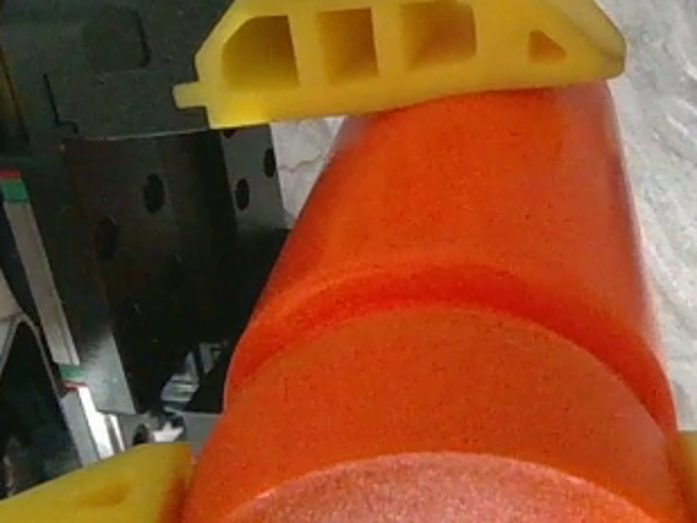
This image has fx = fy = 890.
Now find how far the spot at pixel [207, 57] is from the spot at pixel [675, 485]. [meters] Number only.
0.078

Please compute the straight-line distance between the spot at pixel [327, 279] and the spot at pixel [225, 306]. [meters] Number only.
0.085

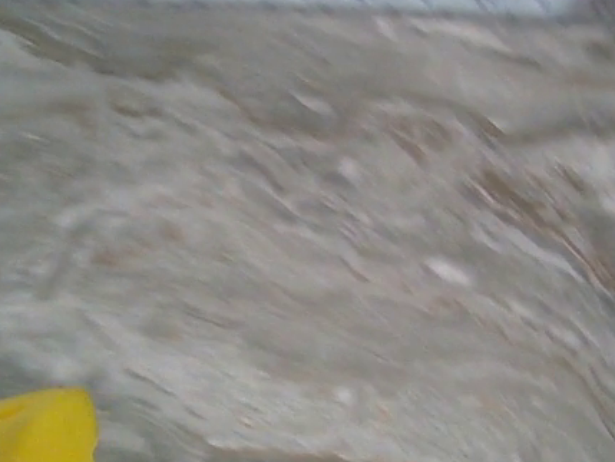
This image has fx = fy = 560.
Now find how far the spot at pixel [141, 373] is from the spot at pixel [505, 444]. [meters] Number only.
0.235

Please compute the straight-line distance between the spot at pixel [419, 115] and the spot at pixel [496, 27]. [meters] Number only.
0.135

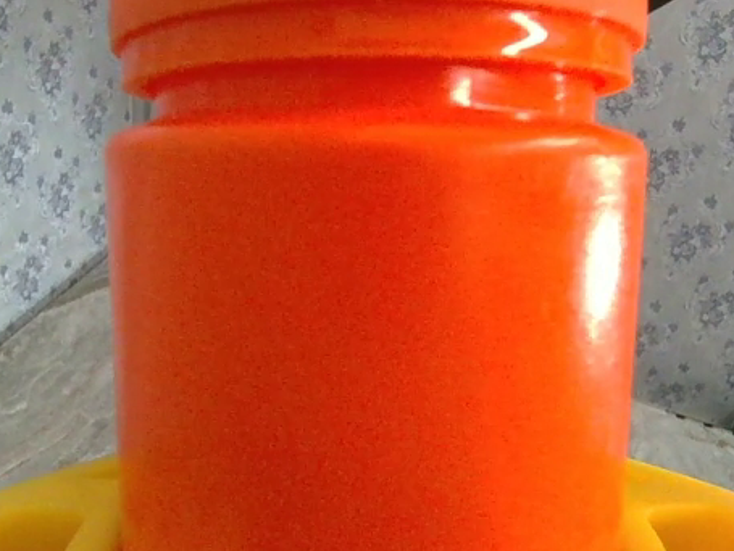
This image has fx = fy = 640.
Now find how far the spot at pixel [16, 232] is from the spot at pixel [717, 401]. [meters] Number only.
0.761

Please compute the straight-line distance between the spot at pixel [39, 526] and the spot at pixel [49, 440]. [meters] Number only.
0.501

